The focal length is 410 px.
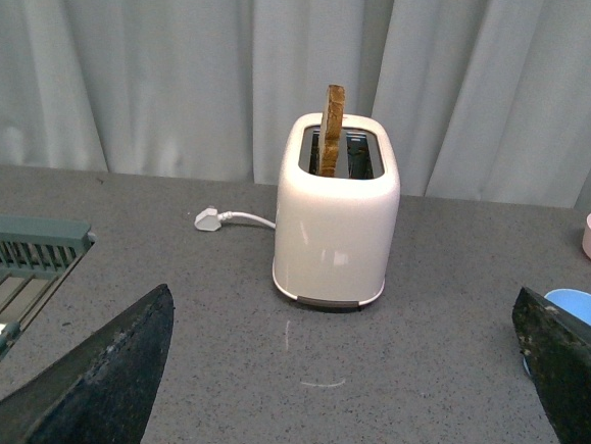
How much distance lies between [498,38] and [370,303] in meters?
0.407

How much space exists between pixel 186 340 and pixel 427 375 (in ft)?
0.836

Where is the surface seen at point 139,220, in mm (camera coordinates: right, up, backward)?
(-238, 1, -624)

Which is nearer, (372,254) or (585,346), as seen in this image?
(585,346)

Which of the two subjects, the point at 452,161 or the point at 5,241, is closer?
the point at 5,241

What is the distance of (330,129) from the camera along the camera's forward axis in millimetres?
390

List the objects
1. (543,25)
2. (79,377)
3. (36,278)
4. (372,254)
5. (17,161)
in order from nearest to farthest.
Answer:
1. (79,377)
2. (372,254)
3. (543,25)
4. (36,278)
5. (17,161)

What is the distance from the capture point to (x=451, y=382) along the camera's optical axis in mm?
406

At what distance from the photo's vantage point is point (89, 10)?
2.012ft

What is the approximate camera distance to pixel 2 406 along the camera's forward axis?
0.062m

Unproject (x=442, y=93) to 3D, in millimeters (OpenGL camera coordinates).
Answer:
(229, 200, -630)

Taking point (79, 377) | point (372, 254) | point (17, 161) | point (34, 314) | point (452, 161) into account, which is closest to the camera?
point (79, 377)

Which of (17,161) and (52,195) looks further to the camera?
(17,161)

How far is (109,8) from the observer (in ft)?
2.002

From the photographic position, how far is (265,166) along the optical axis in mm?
722

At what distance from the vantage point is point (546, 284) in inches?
21.18

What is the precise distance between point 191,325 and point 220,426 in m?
0.127

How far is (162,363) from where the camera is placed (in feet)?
0.307

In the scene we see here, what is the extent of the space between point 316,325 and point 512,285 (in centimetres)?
27.6

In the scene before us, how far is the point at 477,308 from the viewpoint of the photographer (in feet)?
1.617

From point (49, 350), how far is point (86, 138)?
0.423 m

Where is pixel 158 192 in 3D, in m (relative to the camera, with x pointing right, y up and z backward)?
(-0.233, 0.050, -0.700)

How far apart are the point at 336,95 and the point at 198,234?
302 millimetres
